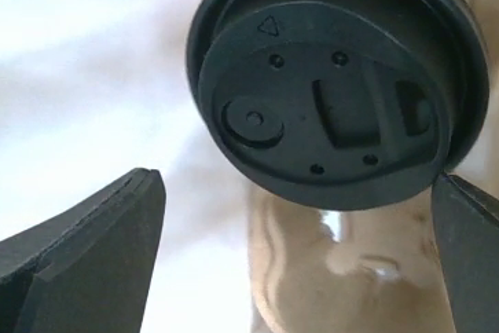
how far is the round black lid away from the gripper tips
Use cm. 3.6
